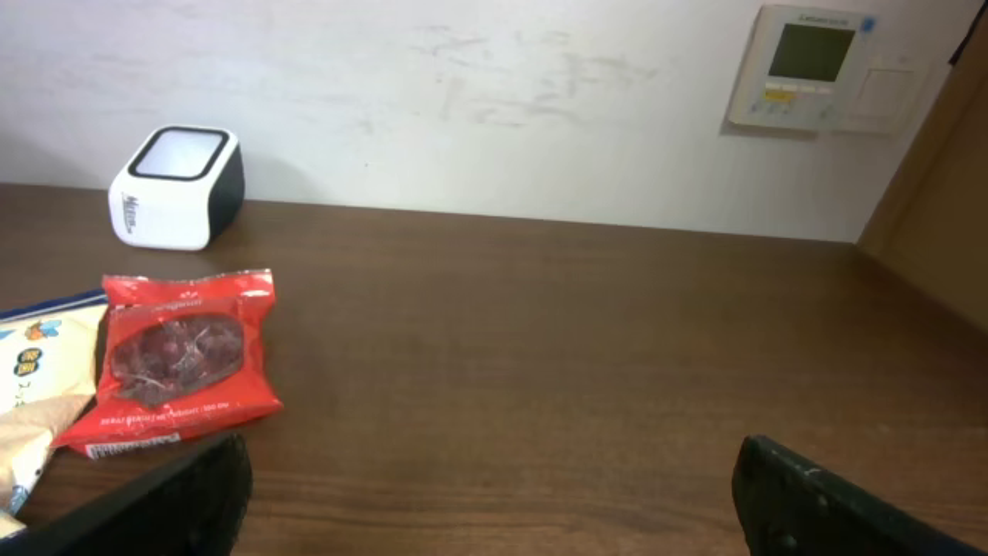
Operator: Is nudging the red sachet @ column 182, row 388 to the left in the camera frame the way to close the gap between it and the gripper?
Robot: no
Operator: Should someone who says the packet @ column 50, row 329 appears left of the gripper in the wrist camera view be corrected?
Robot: no
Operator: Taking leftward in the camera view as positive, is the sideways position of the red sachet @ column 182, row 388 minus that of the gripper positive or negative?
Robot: positive
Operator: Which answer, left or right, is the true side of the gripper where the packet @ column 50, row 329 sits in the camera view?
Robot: left
